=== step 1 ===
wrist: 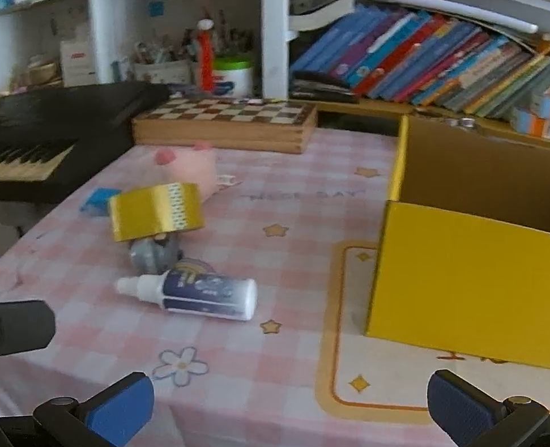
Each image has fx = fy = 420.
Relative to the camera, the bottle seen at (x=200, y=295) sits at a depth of 316 mm.
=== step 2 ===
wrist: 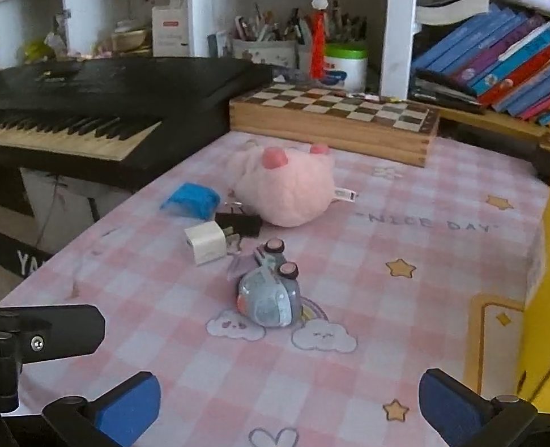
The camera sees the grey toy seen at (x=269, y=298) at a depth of 270 mm.
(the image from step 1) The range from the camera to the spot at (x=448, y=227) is 247 mm.
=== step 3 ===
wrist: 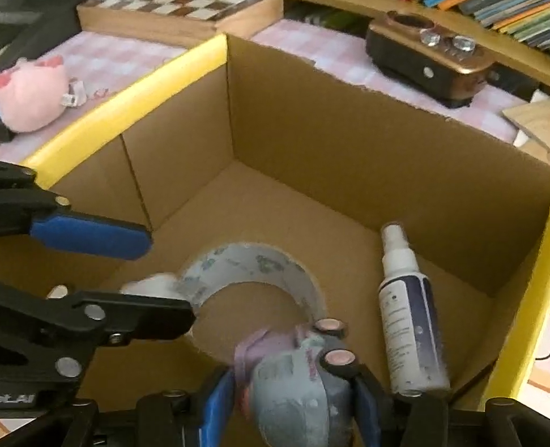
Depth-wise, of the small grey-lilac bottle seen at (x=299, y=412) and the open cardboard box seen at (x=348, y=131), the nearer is the small grey-lilac bottle.
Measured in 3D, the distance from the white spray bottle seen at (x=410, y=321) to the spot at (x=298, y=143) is 141 mm.
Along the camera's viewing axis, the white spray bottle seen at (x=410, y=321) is 220 mm out.
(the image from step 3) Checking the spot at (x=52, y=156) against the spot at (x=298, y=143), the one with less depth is the spot at (x=52, y=156).
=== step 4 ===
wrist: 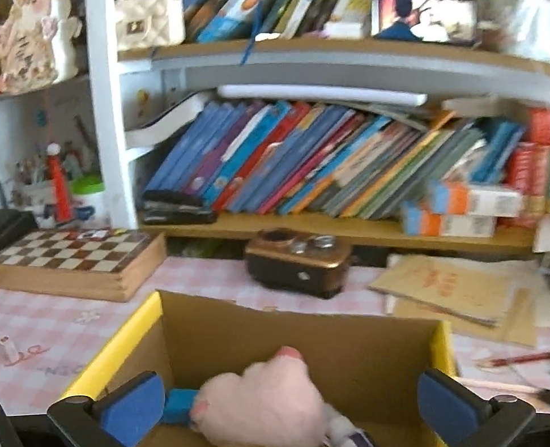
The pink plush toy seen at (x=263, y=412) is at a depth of 279 mm.
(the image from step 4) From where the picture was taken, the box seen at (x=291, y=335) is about 322 mm away.
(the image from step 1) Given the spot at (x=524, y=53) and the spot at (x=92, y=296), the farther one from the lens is the spot at (x=524, y=53).
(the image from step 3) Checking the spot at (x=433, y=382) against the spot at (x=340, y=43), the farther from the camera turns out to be the spot at (x=340, y=43).
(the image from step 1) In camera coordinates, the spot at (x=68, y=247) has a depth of 423 mm.
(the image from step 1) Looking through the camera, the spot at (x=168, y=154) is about 435 mm away.
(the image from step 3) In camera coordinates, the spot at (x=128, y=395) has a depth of 228 mm.
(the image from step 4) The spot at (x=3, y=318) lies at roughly 511 mm from the camera.
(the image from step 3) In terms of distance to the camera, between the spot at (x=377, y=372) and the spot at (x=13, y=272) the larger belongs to the spot at (x=377, y=372).
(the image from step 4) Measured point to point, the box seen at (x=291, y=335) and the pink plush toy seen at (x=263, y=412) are 67 mm apart.
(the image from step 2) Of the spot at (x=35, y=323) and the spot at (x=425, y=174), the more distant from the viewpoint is the spot at (x=425, y=174).
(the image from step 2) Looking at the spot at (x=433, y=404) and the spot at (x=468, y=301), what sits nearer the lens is the spot at (x=433, y=404).
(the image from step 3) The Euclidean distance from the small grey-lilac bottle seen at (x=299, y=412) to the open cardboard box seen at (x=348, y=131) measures 184 mm.
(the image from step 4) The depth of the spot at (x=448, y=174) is 640 mm.
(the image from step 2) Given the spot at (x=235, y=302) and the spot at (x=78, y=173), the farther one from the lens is the spot at (x=78, y=173).
